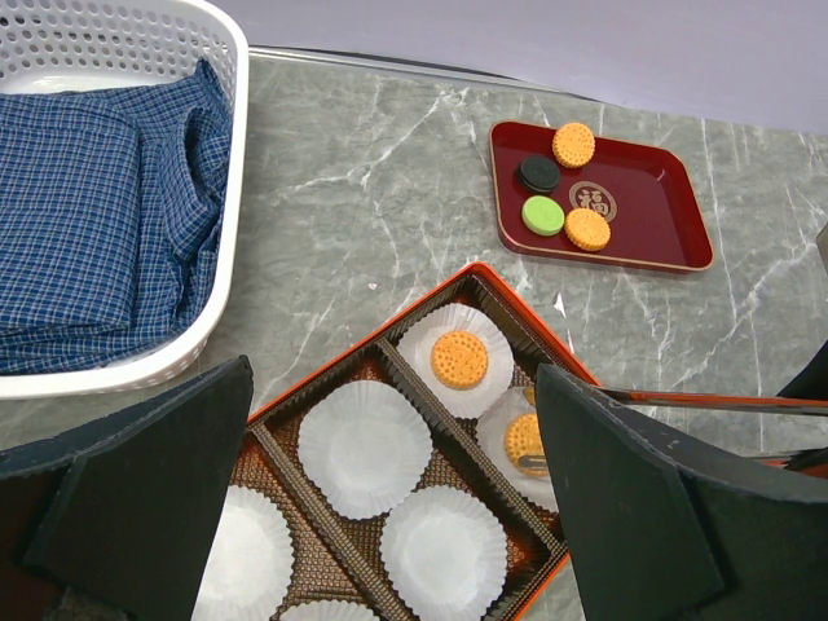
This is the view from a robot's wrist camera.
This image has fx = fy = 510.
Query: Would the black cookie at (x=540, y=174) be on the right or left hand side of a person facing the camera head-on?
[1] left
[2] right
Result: [1]
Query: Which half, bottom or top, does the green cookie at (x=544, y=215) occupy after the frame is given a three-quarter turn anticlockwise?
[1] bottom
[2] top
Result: [1]
